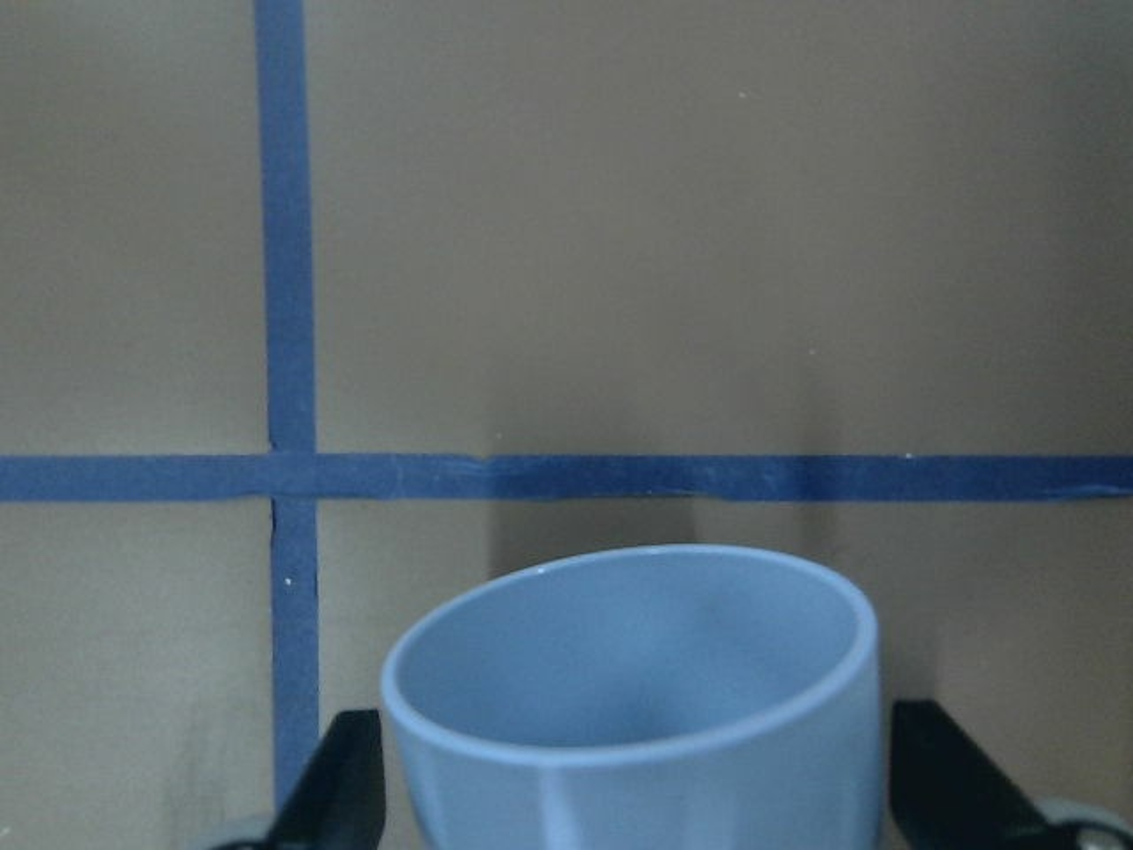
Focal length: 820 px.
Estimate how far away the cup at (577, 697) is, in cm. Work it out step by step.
Actual size: about 9.6 cm
Edge pixels: (383, 697), (880, 697)
Apparent size = 880 - 383 = 497 px
Distance = focal length * actual size / apparent size = 820 * 9.6 / 497 = 15.8 cm
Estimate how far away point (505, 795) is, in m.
0.129
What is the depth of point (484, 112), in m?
0.170
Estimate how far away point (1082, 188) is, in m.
0.170
